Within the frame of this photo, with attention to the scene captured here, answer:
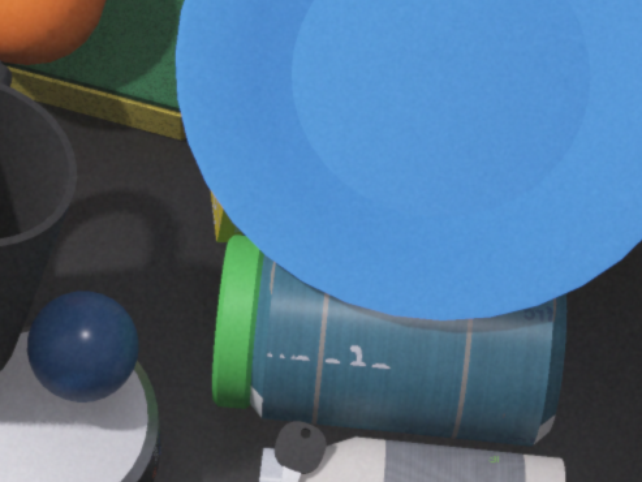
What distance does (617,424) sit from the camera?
2.424ft

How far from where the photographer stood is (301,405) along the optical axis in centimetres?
68.8

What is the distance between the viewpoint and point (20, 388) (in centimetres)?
69.7

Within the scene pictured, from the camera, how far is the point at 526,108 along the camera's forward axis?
2.317ft

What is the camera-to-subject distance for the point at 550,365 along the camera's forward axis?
0.674m

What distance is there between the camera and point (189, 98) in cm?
69.1

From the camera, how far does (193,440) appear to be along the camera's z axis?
0.728 m

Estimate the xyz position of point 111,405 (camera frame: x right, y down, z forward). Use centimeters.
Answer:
(-8.2, 6.4, 69.6)

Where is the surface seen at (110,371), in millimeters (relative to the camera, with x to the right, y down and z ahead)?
(-79, 49, 668)

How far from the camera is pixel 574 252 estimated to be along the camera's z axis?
678mm

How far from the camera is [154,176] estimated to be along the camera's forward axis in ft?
2.568

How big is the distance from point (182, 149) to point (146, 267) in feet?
0.198

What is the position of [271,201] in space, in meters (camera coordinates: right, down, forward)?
(-0.019, -0.015, 0.688)
